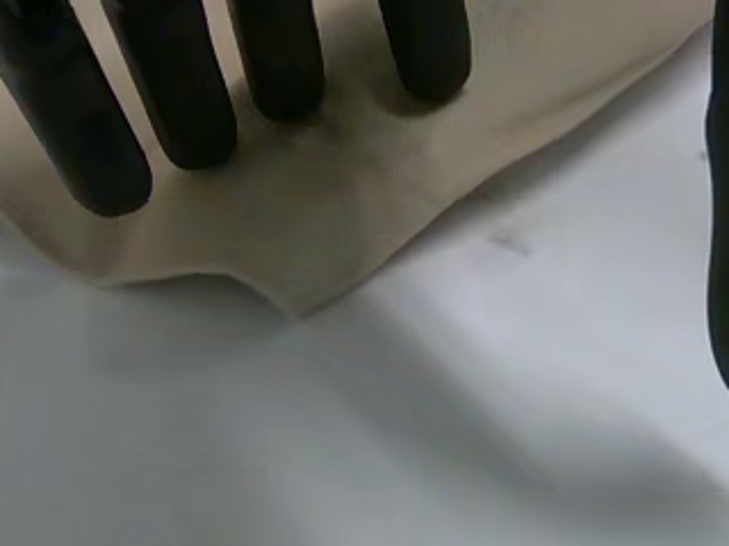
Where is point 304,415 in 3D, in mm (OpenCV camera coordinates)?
(-10, 23, 147)

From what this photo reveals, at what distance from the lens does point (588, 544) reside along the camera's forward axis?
12.7 centimetres

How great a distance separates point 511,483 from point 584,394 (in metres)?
0.020

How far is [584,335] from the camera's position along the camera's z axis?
150 millimetres

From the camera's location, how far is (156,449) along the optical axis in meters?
0.146

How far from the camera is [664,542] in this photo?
0.125 metres

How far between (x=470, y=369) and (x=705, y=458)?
40 mm

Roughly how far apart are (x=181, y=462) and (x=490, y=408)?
0.166 ft

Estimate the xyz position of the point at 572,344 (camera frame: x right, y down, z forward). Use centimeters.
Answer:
(3.5, 1.2, 14.9)

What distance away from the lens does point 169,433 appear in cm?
14.7

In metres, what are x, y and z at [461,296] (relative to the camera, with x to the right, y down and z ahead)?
(0.017, 0.004, 0.159)

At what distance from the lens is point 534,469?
135mm

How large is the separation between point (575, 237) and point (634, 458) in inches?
1.86

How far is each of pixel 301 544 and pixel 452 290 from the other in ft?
0.174

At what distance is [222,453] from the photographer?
0.144 m

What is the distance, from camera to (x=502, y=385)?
0.477 feet

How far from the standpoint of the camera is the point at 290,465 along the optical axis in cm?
14.1
